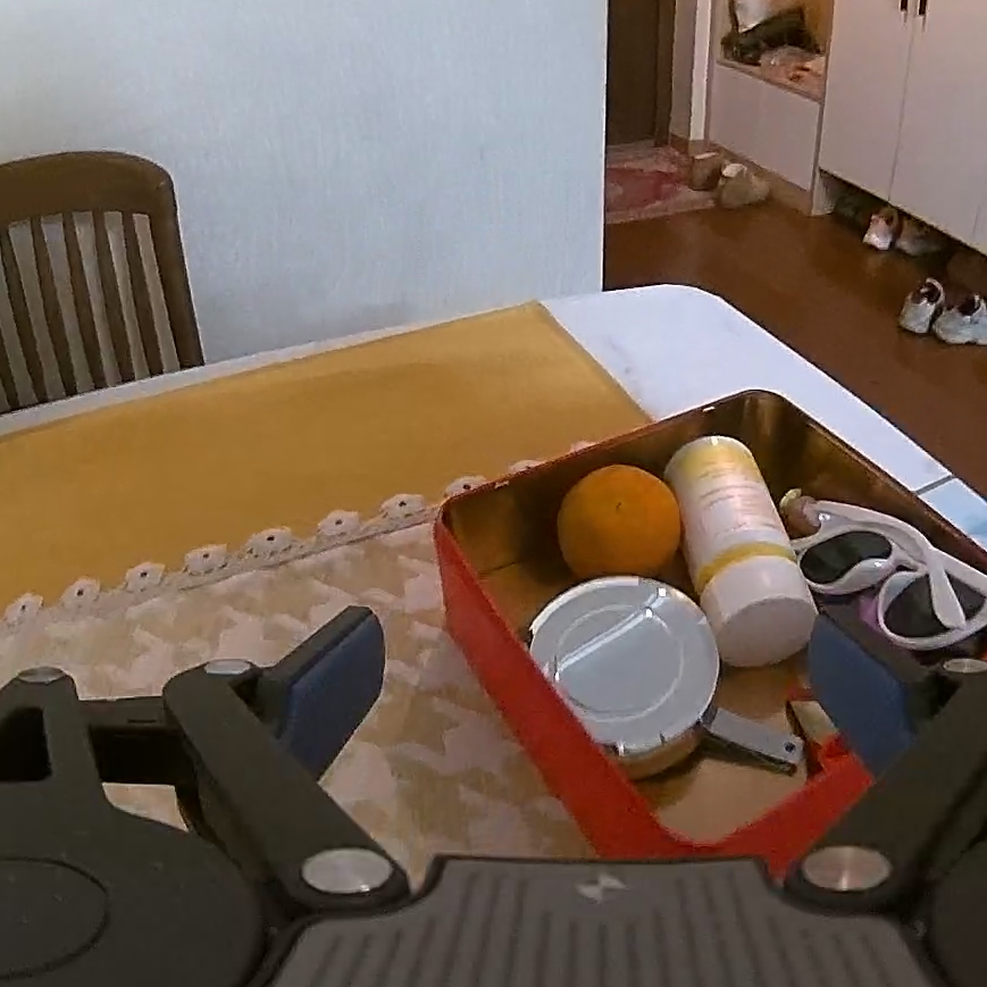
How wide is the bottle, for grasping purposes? 4 cm.
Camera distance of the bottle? 34 cm.
